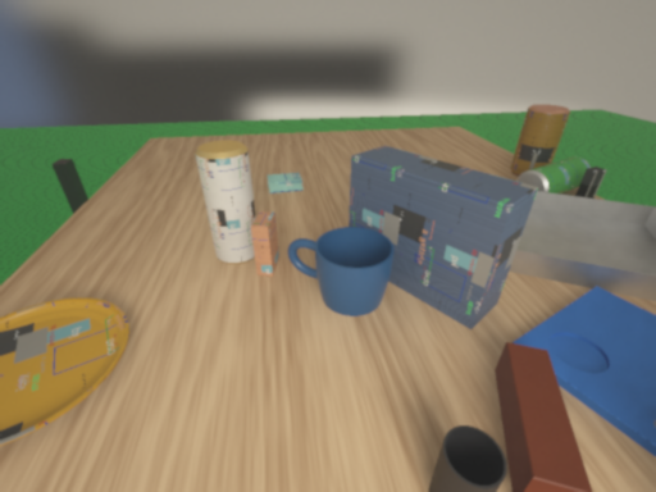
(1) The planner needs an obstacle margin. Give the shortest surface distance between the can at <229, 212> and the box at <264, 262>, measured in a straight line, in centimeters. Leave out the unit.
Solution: 1
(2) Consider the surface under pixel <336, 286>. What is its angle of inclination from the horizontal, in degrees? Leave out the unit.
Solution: 86
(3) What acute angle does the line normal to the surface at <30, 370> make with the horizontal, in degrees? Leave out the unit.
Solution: 90
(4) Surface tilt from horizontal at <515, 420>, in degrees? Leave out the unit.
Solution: 89
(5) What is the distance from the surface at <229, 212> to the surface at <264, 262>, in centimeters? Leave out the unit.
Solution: 7
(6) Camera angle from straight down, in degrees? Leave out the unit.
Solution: 58
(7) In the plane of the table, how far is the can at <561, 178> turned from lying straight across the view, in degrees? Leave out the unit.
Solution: 32
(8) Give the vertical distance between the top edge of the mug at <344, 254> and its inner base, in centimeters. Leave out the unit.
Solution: 6
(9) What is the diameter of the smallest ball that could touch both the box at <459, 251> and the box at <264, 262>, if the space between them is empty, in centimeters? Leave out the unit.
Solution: 8
